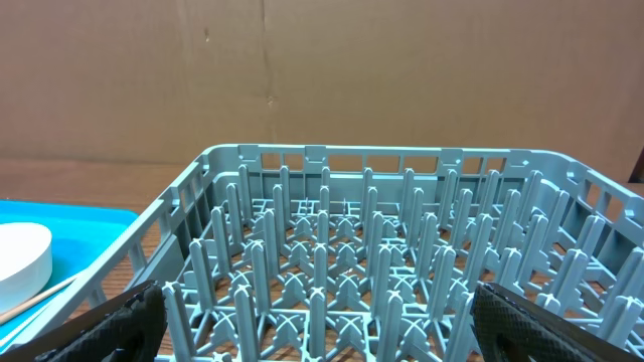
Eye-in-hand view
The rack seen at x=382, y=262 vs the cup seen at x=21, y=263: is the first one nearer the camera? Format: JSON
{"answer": true}
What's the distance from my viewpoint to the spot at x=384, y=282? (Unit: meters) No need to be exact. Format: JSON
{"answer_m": 0.28}
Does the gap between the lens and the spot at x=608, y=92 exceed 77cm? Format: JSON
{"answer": false}
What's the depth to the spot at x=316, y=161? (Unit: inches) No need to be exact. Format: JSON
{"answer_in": 18}
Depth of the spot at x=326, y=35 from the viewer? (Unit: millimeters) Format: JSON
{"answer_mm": 542}
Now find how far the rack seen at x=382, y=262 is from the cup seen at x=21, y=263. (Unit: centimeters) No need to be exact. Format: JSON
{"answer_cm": 34}
